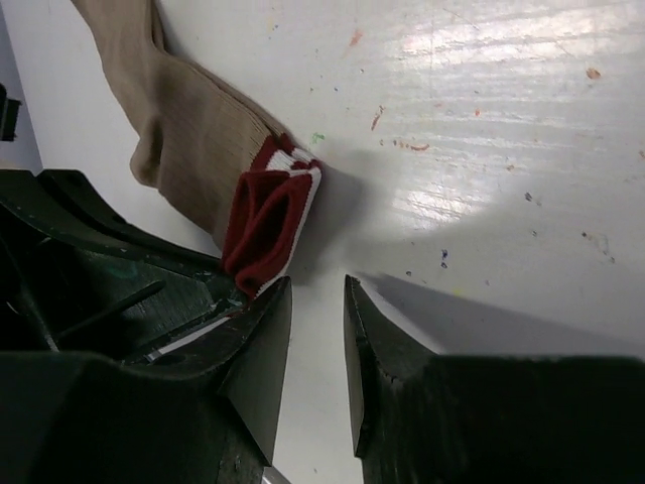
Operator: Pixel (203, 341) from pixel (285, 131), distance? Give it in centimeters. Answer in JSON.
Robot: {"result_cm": 11}
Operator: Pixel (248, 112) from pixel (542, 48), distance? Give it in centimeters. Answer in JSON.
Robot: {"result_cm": 12}
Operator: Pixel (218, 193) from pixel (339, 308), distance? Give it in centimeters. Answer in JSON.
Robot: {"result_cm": 9}
